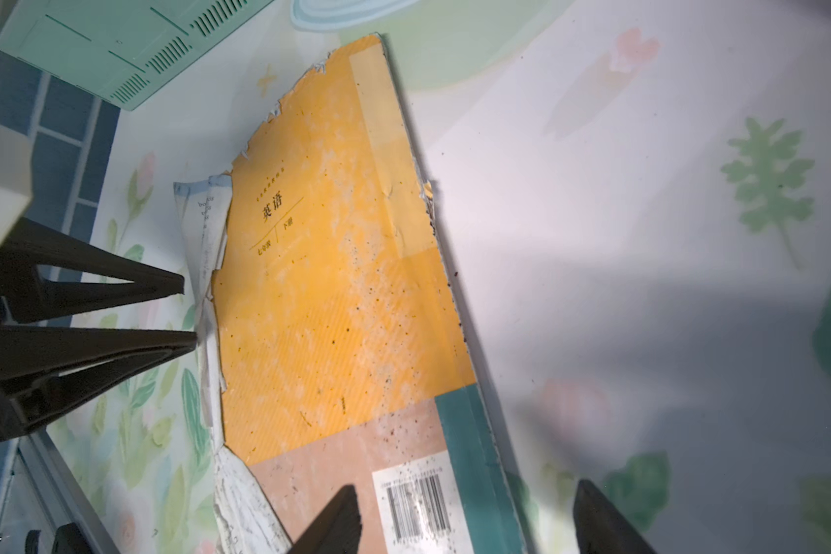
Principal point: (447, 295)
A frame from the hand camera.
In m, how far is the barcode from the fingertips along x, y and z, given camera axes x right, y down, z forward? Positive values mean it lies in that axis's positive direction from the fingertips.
[-0.016, 0.031, 0.049]

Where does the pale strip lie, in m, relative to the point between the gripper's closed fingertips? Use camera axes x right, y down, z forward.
[-0.038, -0.137, 0.081]

